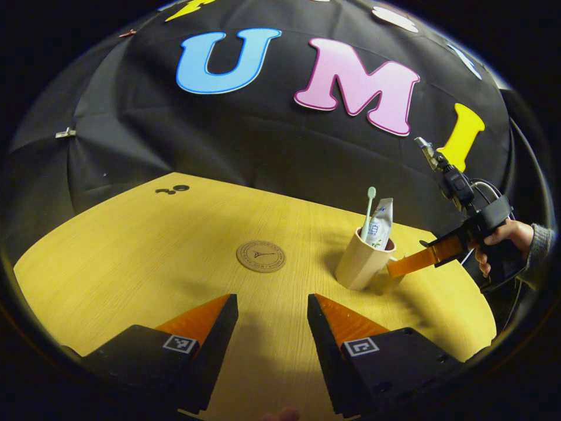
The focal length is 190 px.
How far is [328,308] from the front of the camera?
0.387 feet

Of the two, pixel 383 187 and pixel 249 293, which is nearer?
pixel 249 293

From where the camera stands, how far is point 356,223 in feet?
1.788

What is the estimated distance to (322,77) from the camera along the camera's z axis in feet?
1.242

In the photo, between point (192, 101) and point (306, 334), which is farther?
point (192, 101)

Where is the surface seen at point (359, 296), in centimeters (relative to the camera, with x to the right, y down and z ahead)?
(13.0, 15.8, 25.7)

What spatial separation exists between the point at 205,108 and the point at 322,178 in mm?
451

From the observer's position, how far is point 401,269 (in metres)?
0.232

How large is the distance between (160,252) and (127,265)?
0.224 feet

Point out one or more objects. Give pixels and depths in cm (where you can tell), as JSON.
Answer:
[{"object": "small metal clip", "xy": [65, 133]}, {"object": "black cloth wall", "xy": [254, 146], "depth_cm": 54.7}, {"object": "pale wooden desktop", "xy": [137, 251], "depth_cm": 24.4}, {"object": "beige plastic cup", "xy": [362, 268], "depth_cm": 24.8}]

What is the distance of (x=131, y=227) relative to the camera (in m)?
0.295

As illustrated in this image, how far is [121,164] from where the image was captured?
0.507 m

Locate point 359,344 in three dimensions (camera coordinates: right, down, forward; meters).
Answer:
(0.040, 0.075, 0.063)

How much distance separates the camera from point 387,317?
0.211 meters

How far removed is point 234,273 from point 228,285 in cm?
2.9

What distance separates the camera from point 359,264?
0.825 feet

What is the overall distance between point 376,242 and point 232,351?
0.890 ft

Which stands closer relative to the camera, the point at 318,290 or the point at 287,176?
the point at 318,290
